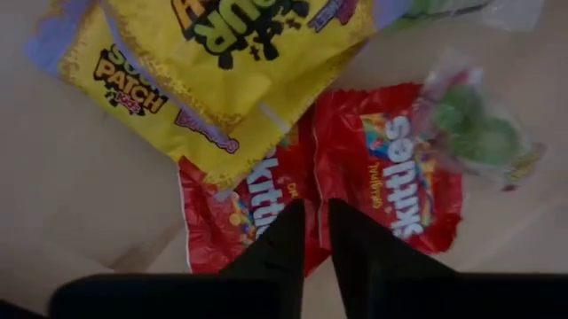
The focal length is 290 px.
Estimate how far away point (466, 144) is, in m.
0.118
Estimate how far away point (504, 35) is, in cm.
11.4
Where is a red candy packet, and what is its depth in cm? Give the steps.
Pixel: (377, 169)
Edge pixels: (316, 175), (438, 167)
Span in pixels = sqrt((438 - 316)^2 + (175 - 167)^2) = 122 px
Real span: about 5.1 cm
Distance from the camera = focal length * real span / span in pixels = 290 * 5.1 / 122 = 12.1 cm
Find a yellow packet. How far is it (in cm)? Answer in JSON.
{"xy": [74, 50], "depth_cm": 9.0}
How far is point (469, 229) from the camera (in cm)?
15.3
